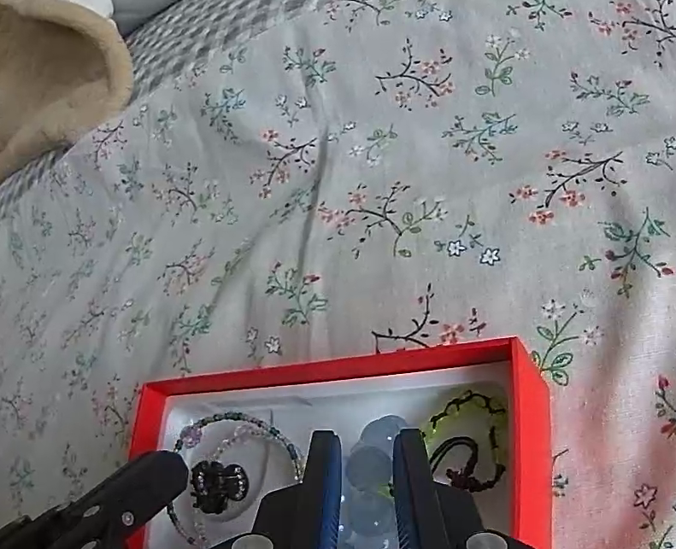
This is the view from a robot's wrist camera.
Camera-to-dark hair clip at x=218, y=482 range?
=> Approx. 8.3 inches.
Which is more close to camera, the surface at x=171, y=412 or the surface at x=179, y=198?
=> The surface at x=171, y=412.
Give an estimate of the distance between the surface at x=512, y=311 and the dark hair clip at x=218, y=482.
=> Approx. 5.8 inches.
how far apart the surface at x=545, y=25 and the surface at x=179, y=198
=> Approx. 12.5 inches.
